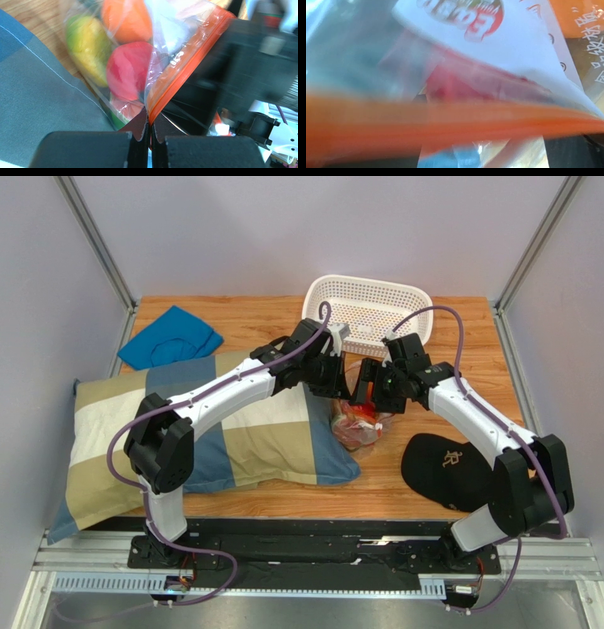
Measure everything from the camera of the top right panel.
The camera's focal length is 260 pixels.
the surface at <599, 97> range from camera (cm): 20.8
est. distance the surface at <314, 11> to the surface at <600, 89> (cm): 22.6
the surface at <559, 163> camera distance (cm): 10.9
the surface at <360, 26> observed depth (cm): 18.1
